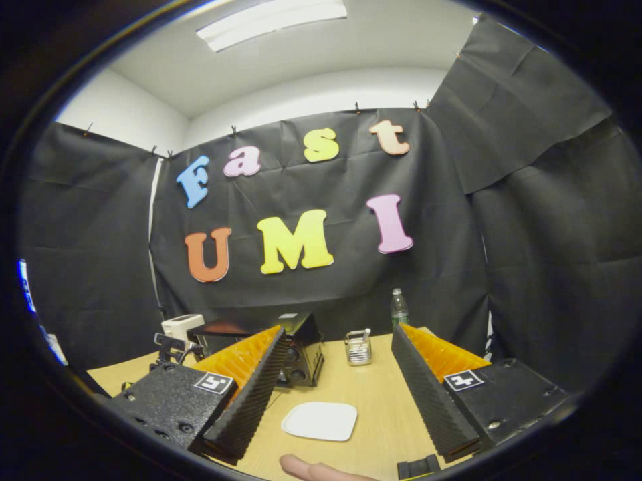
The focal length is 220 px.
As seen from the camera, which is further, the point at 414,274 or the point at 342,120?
the point at 342,120

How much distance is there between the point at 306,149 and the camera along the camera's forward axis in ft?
3.653

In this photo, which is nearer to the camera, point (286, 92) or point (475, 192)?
point (475, 192)

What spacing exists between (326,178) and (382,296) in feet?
2.309

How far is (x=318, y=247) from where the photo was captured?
989 mm

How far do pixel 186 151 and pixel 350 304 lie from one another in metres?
1.519

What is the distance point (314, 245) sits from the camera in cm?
99.5

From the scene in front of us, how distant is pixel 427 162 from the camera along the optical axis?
0.965 meters

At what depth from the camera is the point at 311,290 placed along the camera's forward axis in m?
0.946

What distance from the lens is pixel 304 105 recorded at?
133.4 centimetres

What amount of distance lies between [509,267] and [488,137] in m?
0.641

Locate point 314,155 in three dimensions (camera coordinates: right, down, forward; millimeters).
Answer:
(-41, -527, 1097)

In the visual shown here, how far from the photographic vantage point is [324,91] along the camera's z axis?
53.14 inches

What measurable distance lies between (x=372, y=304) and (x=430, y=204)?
23.67 inches

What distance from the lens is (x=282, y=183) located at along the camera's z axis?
3.587ft

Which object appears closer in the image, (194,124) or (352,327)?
(352,327)

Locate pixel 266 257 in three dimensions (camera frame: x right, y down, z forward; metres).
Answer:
(-0.266, 0.093, 1.019)
